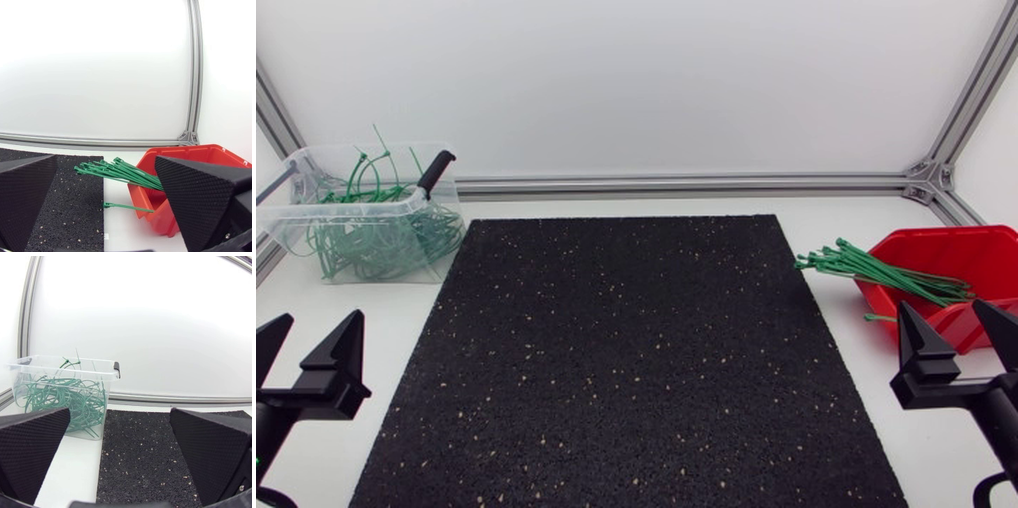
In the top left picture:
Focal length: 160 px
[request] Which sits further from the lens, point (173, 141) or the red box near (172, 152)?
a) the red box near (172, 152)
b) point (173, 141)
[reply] b
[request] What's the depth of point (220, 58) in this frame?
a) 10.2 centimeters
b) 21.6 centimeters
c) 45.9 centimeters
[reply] c
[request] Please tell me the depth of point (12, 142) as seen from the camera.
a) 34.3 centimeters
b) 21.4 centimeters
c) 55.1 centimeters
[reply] c
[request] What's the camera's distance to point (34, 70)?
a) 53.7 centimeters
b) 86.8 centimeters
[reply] a
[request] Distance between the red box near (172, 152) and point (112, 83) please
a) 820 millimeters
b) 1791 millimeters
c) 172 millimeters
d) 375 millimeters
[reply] d
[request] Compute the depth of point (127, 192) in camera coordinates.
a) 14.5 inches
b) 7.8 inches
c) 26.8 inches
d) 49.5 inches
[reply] a
